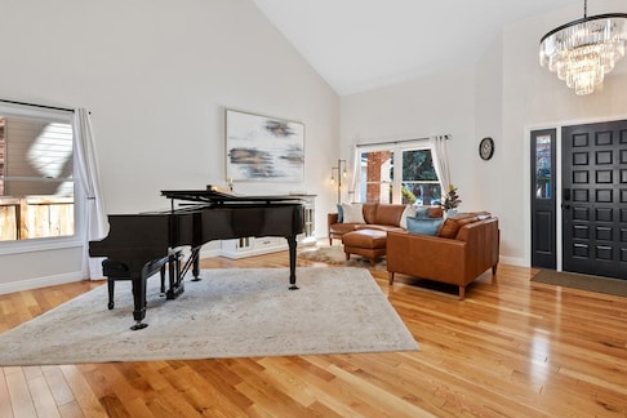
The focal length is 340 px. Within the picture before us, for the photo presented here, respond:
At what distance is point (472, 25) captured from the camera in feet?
16.1

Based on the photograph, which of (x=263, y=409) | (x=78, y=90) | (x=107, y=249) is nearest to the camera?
(x=263, y=409)

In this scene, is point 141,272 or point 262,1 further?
point 262,1

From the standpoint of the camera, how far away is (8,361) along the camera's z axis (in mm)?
2437

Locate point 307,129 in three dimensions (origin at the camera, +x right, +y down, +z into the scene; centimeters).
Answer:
(-10, -169, 714)

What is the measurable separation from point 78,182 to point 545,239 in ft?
20.1

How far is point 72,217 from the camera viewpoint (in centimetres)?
444

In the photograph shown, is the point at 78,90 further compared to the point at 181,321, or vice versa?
the point at 78,90

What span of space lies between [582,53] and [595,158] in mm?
1689

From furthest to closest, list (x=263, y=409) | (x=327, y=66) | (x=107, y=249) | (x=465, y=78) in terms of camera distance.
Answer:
(x=327, y=66)
(x=465, y=78)
(x=107, y=249)
(x=263, y=409)

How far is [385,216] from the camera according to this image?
6.38m

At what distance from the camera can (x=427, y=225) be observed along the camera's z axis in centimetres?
385

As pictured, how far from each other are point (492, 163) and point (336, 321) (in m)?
3.97

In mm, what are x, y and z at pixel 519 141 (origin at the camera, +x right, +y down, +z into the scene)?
(2953, -977, 4721)

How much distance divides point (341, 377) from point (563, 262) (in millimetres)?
3895

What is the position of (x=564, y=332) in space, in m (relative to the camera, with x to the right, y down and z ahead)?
(1.98, 0.96, 2.69)

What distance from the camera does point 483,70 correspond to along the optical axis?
17.9 feet

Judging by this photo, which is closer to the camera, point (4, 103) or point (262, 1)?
point (4, 103)

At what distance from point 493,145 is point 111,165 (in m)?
5.58

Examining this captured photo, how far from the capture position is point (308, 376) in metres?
2.19

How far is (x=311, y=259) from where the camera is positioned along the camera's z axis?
5.33 metres

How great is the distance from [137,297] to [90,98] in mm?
2921

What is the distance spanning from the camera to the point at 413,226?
3947 millimetres
